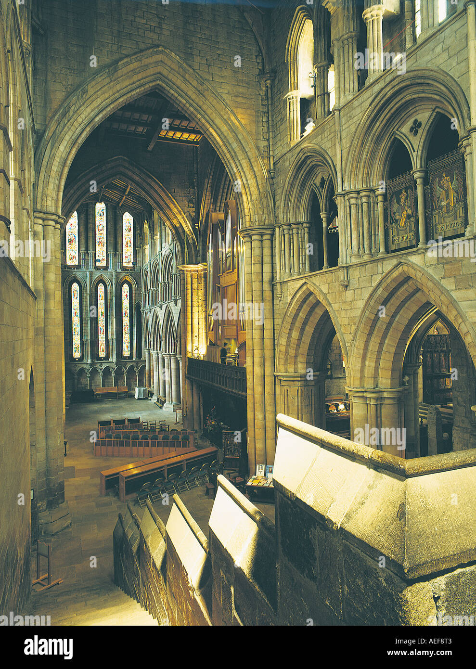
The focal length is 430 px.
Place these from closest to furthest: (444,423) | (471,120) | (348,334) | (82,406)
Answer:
(471,120) < (348,334) < (444,423) < (82,406)

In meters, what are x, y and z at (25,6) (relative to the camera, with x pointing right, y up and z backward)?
(-3.87, 5.96, -7.88)

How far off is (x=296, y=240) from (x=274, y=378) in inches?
146

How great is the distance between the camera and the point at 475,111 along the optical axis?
18.6 feet

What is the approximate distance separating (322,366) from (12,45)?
361 inches

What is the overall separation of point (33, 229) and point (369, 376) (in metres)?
8.05

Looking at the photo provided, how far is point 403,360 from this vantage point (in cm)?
830

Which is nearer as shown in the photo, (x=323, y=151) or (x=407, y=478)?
(x=407, y=478)

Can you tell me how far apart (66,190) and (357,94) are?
12.2m

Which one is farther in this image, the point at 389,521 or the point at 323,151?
the point at 323,151

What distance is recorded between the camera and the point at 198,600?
2.15 metres

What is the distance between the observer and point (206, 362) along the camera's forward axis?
16.2 metres

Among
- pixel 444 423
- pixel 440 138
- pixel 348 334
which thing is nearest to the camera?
pixel 440 138

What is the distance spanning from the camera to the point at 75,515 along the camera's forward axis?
34.2 ft

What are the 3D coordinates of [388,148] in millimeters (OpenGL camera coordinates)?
(2771, 3424, -7992)

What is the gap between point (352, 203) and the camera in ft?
27.5

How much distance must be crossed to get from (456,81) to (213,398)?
45.6ft

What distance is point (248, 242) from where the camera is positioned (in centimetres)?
1196

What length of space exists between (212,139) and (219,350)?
7426 millimetres

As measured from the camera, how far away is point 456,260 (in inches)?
241

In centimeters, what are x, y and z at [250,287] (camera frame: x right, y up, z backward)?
(36, 129, -1188)

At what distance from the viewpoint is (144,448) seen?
14977mm

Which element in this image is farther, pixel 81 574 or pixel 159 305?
pixel 159 305
